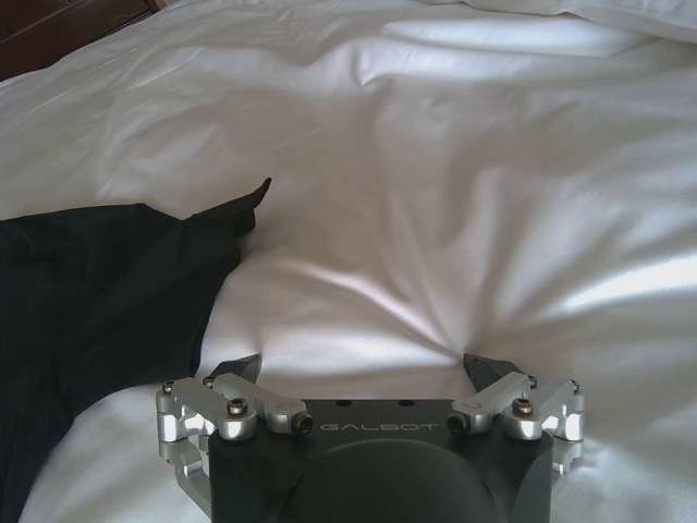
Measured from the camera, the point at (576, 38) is 30.5 cm away.
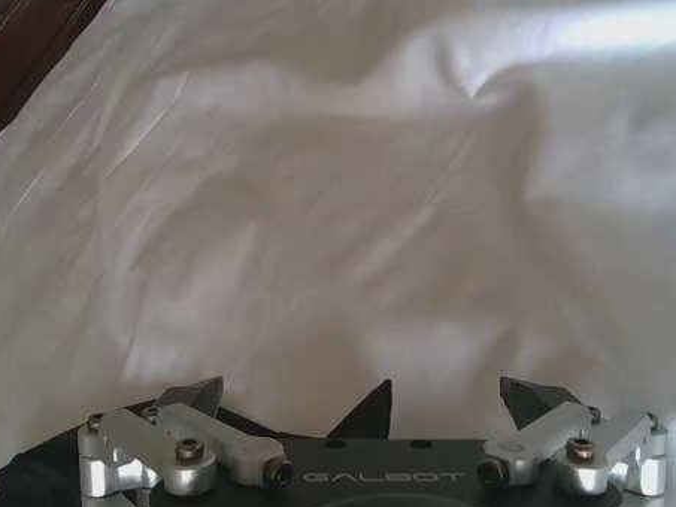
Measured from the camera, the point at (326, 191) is 35.9 cm away.
